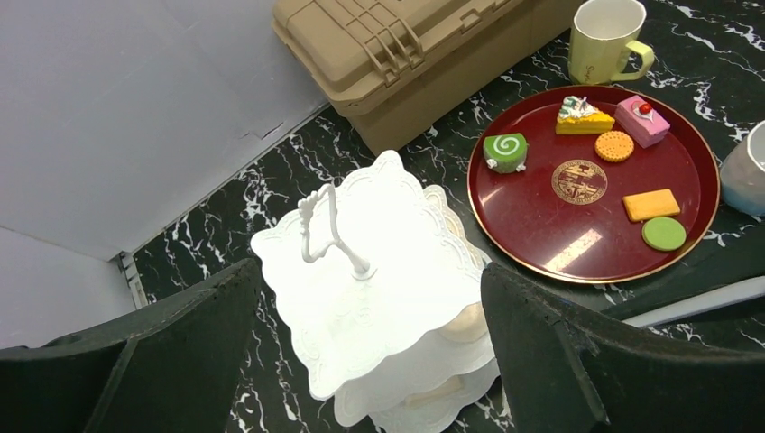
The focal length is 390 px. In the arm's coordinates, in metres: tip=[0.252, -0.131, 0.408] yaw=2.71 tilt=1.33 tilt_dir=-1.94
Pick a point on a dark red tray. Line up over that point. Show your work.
Dark red tray: pixel (577, 243)
Going straight down, the gripper lands at: (424, 328)
Error right in the picture ≈ 0.171 m
Error up in the picture ≈ 0.141 m
Picture right, in the arm's axes = (cos(yaw), sin(yaw)) = (cos(2.71), sin(2.71)) = (-0.908, 0.418)
Picture up, in the arm's axes = (-sin(yaw), cos(yaw)) = (-0.418, -0.908)
Move = error right × picture right + error up × picture up = 0.171 × (-0.908, 0.418) + 0.141 × (-0.418, -0.908) = (-0.214, -0.057) m
Target = tip + move = (0.252, -0.131) + (-0.214, -0.057) = (0.038, -0.188) m
Length of the move = √((-0.214)² + (-0.057)²) = 0.221 m
Lined up before the move (within 0.02 m)? 0.221 ≥ 0.02, so no
